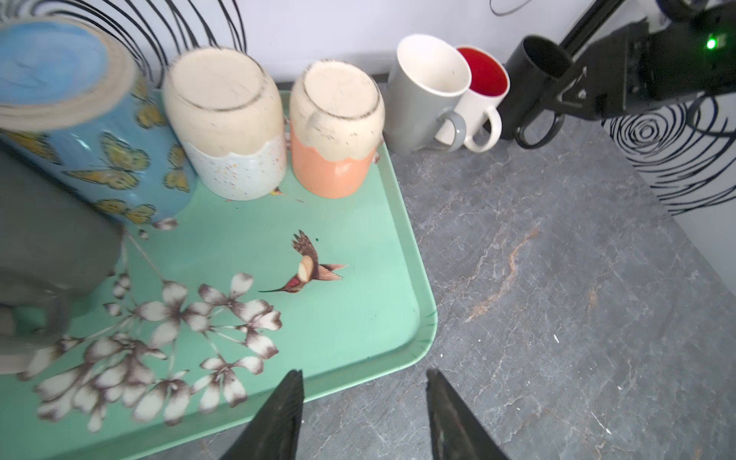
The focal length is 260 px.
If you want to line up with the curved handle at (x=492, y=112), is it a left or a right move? right
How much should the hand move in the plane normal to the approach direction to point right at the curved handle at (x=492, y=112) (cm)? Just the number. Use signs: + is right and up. [15.0, 7.0]
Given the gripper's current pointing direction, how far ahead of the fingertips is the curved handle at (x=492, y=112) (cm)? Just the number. 26.9
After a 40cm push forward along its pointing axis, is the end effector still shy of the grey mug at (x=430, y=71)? no
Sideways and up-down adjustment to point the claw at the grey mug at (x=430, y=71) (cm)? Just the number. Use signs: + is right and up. [7.4, 10.9]
